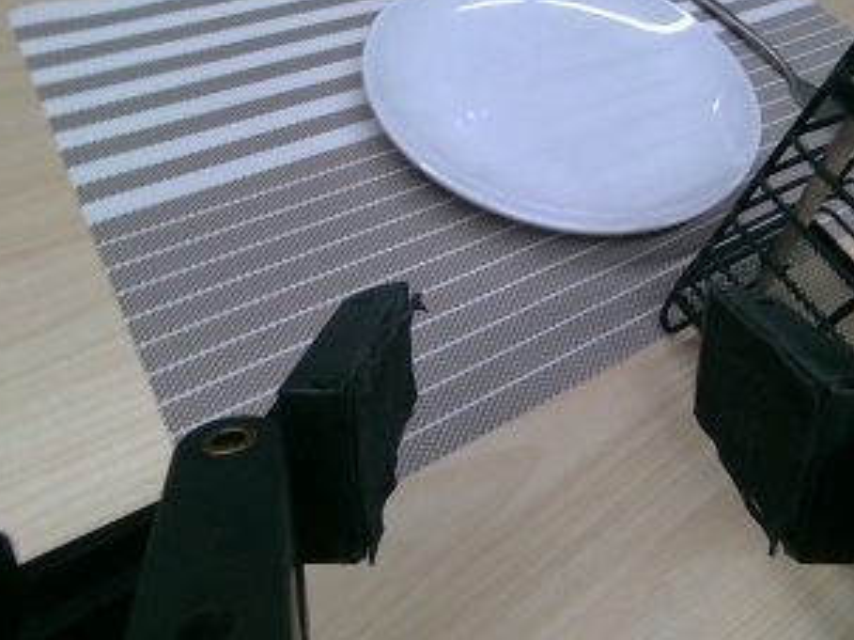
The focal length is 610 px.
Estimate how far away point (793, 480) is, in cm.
7.5
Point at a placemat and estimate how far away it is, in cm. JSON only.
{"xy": [260, 207], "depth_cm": 25.8}
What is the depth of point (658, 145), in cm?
30.4
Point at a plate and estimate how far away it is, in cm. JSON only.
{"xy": [562, 97], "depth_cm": 31.4}
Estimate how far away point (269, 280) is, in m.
0.240
